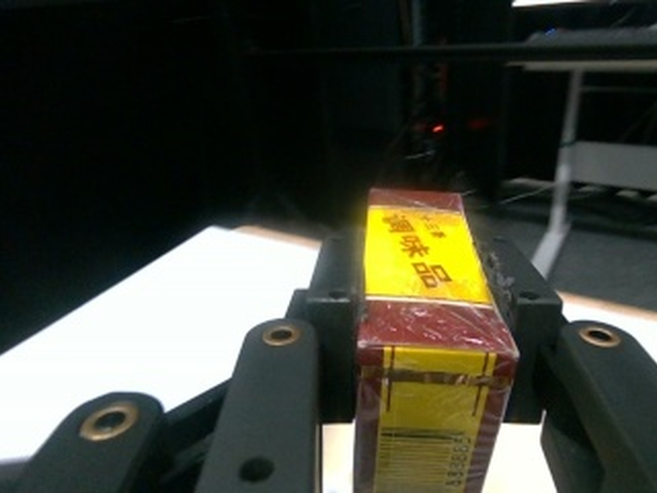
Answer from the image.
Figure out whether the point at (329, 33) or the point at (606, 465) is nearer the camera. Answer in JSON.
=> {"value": "point at (606, 465)"}
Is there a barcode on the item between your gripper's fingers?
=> Yes, there is a barcode on the side facing you.
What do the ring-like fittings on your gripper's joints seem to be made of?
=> Brass-colored metal
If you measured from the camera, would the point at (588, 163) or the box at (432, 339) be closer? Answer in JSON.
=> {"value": "box at (432, 339)"}
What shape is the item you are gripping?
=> It is a rectangular box.
